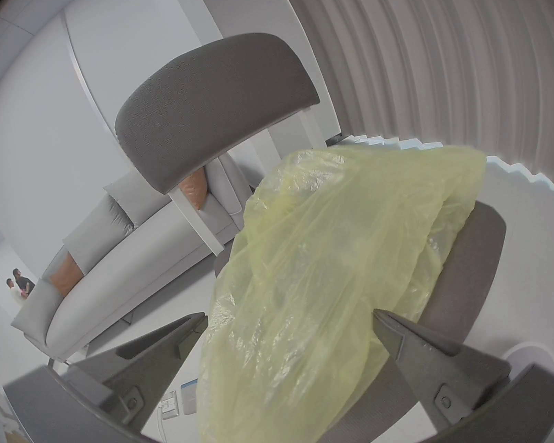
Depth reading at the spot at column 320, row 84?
around 158.5 cm
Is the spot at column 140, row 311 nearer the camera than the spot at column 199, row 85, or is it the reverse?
the spot at column 199, row 85
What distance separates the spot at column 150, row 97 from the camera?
around 22.5 cm
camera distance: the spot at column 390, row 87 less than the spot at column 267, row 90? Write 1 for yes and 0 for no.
0
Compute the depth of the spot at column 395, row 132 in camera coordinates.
around 130.3 cm
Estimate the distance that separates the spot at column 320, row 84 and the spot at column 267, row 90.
around 182.8 cm
